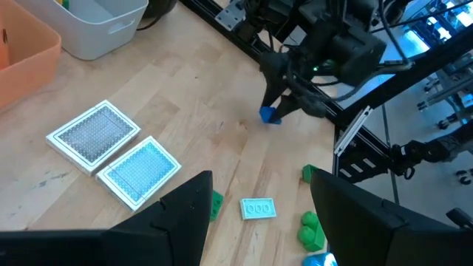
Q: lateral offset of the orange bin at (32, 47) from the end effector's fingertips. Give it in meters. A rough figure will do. 0.28 m to the left
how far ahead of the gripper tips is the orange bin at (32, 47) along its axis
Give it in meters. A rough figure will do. 0.23 m
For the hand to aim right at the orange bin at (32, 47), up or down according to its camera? up
